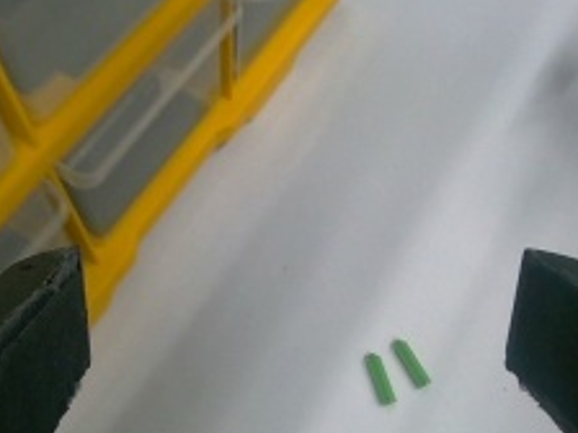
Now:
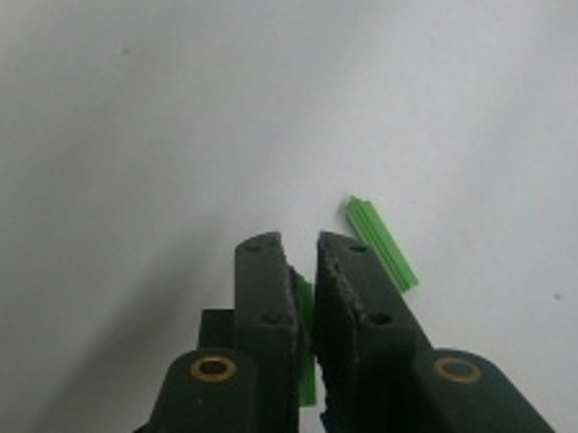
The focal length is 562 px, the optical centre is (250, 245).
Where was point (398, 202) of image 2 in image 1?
[420, 342]
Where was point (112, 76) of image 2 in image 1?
[279, 277]
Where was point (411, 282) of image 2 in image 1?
[427, 381]
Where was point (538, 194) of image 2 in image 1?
[493, 340]
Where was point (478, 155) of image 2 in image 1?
[462, 319]
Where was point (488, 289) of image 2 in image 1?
[468, 388]
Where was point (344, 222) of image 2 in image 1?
[393, 352]
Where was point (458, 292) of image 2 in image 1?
[452, 389]
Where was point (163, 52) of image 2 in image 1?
[303, 266]
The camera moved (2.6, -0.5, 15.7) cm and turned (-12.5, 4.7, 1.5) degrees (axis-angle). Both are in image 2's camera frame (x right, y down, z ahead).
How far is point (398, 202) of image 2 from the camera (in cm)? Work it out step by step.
Match in image 1: (420, 342)
Lens distortion: small
Without the rotation = (420, 342) rotated by (12.5, -4.7, -1.5) degrees = (370, 214)
Disparity in x = 370 - 398 = -28 px
Pixels from centre = 370 - 250 = 120 px
Depth = (focal length * move right - pixels from centre * move ahead) / disparity = (562 * 2.6 - 120 * 15.7) / (-28) = (1461.2 - 1884) / (-28) = -422.8 / (-28) = 15.1 cm
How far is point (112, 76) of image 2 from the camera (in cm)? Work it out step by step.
Match in image 1: (279, 277)
Lens distortion: small
Without the rotation = (279, 277) rotated by (12.5, -4.7, -1.5) degrees = (232, 153)
Disparity in x = 232 - 112 = 120 px
Pixels from centre = 232 - 250 = -18 px
Depth = (focal length * move right - pixels from centre * move ahead) / disparity = (562 * 2.6 - (-18) * 15.7) / 120 = (1461.2 - (-282.6)) / 120 = 1743.8 / 120 = 14.5 cm
